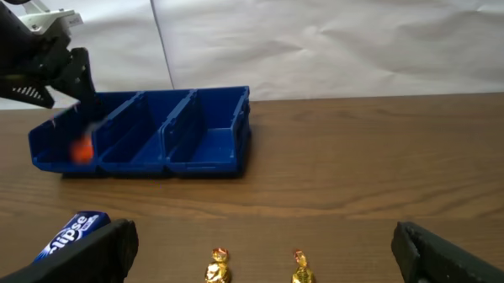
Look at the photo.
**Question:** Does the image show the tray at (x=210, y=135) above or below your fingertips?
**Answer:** above

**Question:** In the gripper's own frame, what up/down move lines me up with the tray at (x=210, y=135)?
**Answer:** down 151 millimeters

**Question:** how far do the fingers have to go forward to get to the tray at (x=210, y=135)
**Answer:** 351 millimeters

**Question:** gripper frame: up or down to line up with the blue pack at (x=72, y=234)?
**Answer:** down

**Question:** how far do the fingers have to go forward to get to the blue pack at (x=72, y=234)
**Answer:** 125 millimeters

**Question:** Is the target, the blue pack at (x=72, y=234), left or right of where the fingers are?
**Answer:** left

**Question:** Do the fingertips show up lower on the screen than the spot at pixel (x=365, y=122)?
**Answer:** yes

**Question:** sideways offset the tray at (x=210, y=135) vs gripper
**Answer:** left 107 millimeters

